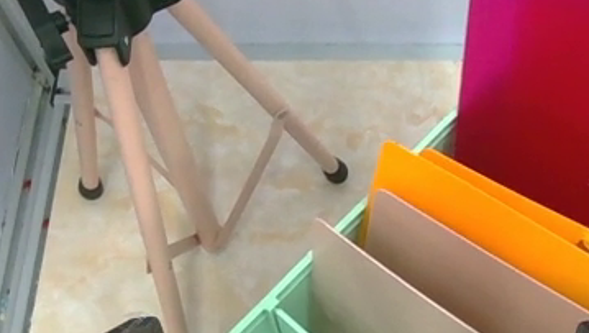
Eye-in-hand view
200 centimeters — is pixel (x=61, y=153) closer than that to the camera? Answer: yes
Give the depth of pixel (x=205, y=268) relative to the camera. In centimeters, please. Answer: About 59.5 centimeters.
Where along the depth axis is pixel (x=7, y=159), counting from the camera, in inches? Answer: Roughly 27.4 inches from the viewpoint.
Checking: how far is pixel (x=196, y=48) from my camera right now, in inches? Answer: That's 28.1 inches.
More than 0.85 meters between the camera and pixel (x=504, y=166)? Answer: no
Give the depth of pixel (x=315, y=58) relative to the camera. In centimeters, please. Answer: 70.6 centimeters or so.
